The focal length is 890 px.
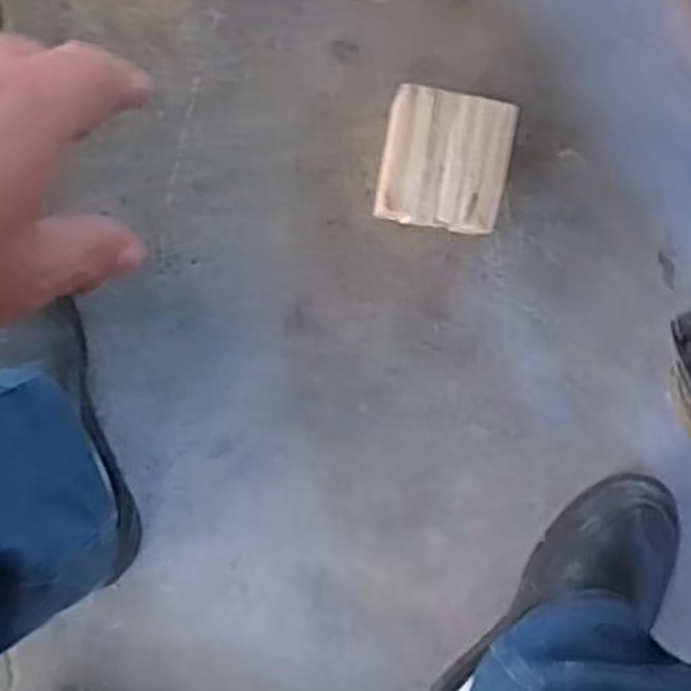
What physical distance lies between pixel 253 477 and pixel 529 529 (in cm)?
22.7

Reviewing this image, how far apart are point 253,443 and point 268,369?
59 millimetres

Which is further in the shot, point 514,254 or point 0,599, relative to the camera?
point 514,254

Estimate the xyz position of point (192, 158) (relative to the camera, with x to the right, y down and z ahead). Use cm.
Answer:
(-12.0, -14.7, 69.3)

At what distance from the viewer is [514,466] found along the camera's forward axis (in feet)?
2.369

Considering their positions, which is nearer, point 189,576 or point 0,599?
point 0,599

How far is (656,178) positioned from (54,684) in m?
0.630

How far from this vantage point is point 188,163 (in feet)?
2.276

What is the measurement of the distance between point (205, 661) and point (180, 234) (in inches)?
13.49

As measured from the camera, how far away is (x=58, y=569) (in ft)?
1.768

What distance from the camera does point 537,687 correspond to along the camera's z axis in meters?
0.599

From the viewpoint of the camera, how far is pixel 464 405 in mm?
719

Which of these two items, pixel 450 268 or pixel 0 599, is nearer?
pixel 0 599

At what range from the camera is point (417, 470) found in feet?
2.375

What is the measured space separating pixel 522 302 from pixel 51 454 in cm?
36.9

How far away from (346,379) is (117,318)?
187 mm

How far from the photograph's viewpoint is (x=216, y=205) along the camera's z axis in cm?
69.6

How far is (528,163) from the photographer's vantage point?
27.35 inches

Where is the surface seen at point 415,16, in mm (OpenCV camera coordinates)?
(54, -255, 678)

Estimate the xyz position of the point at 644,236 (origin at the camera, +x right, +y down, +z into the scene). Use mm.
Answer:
(240, -88, 706)

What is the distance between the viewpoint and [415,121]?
0.598 meters
